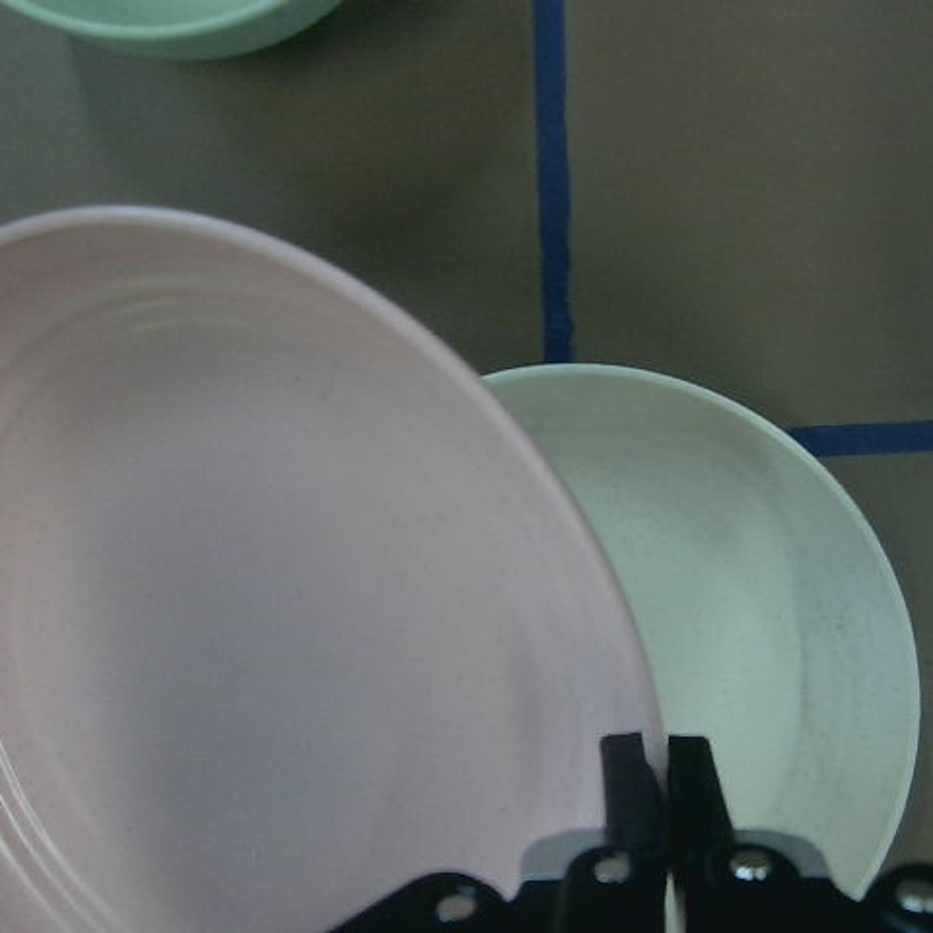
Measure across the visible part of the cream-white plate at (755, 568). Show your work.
Physical size ~ 15.4 cm
Edge pixels: (636, 371), (885, 855)
Size in the image = sqrt((885 - 636)**2 + (855 - 371)**2) = 544 px
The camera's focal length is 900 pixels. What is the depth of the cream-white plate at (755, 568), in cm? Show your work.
Distance = focal length * physical size / size in the image = 900 * 15.4 / 544 = 25.5 cm
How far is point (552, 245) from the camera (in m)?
0.280
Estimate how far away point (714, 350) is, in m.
0.283
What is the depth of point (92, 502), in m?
0.176
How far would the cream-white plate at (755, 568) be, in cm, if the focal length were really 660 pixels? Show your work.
Distance = focal length * physical size / size in the image = 660 * 15.4 / 544 = 18.7 cm
